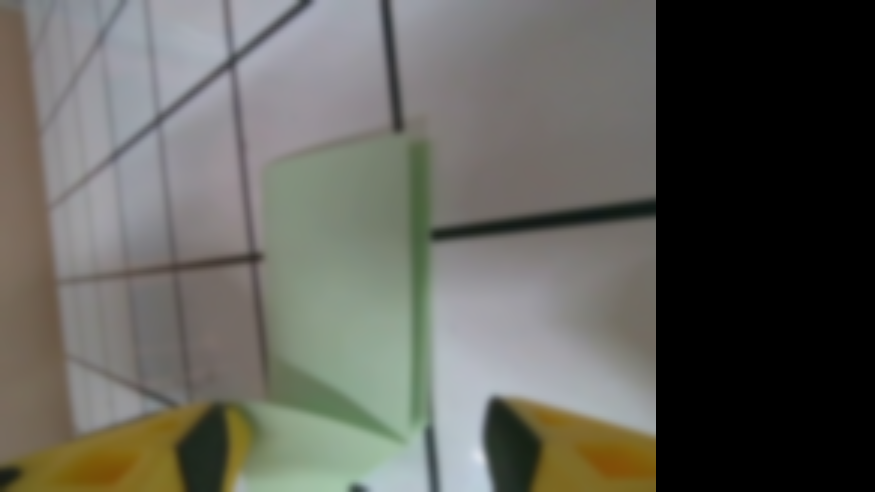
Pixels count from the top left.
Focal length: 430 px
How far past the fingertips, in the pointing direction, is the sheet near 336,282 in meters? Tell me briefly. 0.085 metres.
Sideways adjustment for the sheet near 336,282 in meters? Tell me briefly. 0.006 metres left.
